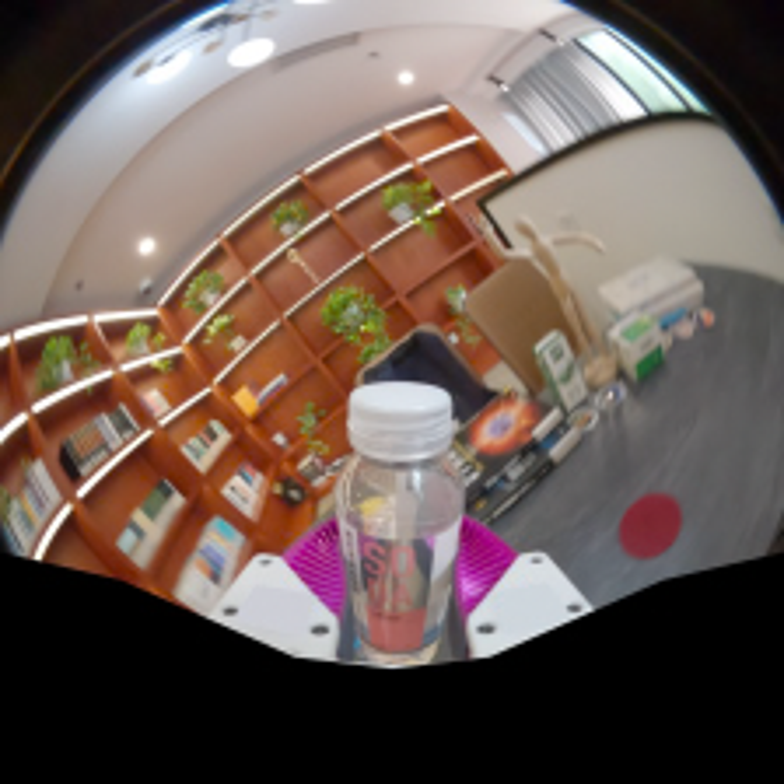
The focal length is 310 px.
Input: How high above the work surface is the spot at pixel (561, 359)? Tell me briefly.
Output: It's 0.093 m up.
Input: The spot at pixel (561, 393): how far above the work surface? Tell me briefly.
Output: It's 0.044 m up.
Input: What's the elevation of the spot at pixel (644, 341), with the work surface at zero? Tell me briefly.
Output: Its height is 0.063 m.
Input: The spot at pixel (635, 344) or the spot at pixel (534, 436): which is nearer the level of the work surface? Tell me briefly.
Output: It's the spot at pixel (534, 436).
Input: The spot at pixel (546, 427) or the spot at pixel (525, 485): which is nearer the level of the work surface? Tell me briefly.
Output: It's the spot at pixel (525, 485).
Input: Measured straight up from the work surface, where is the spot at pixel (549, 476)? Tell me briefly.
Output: It's 0.000 m up.
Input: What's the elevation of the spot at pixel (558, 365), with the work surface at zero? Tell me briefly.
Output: Its height is 0.088 m.
